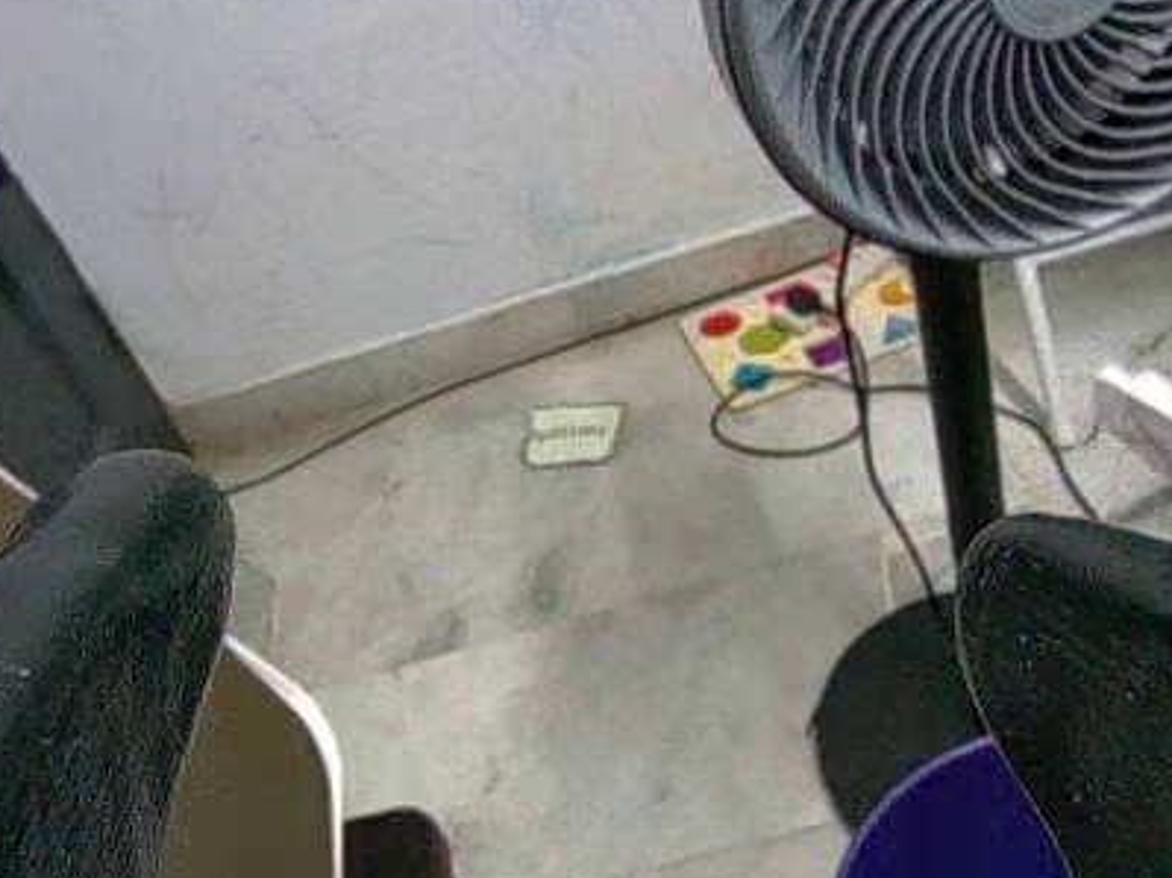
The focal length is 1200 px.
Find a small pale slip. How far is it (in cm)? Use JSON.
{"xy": [571, 436], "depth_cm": 136.4}
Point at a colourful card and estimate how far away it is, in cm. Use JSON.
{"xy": [791, 327], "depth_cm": 138.8}
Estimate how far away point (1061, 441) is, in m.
1.139
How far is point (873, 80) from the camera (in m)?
0.498
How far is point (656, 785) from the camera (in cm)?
102.1
